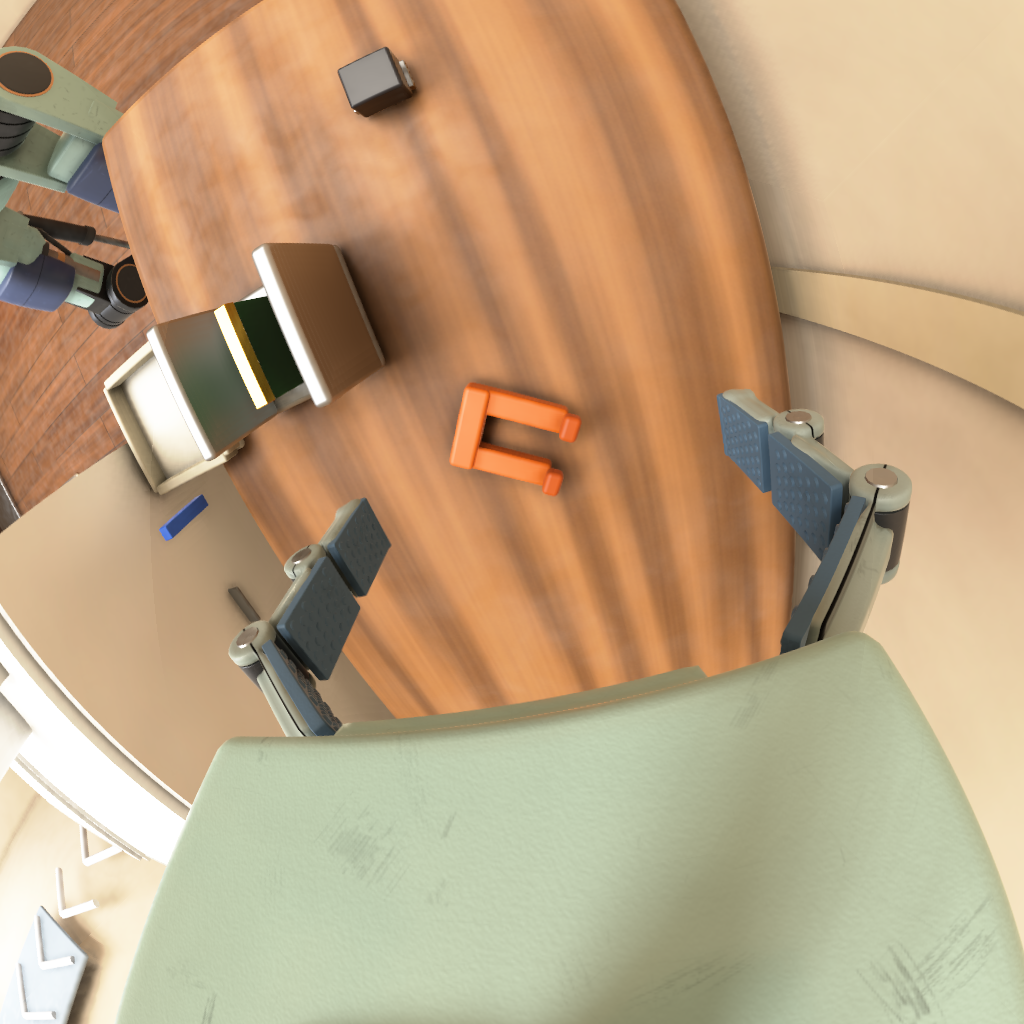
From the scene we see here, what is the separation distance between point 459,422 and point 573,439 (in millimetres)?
65

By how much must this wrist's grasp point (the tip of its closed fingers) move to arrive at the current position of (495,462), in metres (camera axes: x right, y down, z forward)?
(-0.021, -0.015, 0.100)

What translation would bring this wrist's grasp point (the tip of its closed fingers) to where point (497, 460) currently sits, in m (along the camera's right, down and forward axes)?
(-0.020, -0.016, 0.100)

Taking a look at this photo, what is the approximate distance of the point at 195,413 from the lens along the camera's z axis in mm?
194

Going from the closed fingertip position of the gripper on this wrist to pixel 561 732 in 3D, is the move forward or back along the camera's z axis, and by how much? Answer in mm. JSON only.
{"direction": "back", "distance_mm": 126}

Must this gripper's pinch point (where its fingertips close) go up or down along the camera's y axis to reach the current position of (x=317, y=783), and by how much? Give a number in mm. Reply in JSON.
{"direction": "down", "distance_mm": 47}

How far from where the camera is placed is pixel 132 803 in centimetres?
26.5

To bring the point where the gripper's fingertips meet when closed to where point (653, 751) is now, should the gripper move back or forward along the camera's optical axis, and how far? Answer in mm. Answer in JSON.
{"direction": "back", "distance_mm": 131}

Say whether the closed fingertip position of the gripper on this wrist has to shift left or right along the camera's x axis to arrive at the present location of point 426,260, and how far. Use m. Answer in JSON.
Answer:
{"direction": "left", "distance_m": 0.058}

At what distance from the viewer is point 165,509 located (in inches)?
12.08

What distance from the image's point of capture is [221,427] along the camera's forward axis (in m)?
0.211

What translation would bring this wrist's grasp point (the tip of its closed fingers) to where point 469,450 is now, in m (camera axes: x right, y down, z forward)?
(-0.036, -0.021, 0.094)

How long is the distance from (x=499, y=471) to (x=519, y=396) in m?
0.047

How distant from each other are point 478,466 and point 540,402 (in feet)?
0.175

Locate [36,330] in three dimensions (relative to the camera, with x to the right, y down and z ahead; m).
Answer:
(-1.807, -0.690, 0.973)

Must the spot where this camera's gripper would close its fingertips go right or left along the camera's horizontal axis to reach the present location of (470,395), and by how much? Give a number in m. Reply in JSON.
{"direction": "left", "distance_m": 0.034}

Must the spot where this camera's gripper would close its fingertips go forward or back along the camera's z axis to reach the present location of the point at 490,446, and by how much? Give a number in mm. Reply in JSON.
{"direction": "forward", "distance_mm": 102}

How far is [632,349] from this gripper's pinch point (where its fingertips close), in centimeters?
12.0

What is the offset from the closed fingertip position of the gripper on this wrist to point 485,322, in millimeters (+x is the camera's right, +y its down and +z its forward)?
(-26, -91, 71)

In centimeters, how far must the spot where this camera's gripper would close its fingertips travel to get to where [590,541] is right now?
14.8
